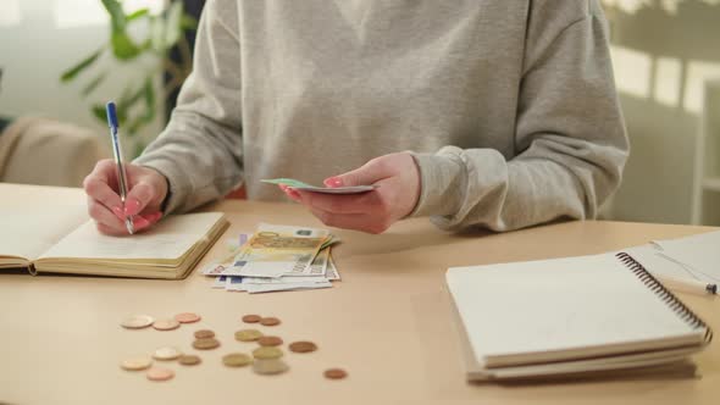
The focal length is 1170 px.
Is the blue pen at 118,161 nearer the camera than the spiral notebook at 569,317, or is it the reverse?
the spiral notebook
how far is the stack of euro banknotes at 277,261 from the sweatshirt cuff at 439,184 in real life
~17.3 cm
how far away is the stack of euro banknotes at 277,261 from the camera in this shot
~111.1 cm
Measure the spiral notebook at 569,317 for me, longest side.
~19.6 cm
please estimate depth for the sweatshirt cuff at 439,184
~112.9 cm
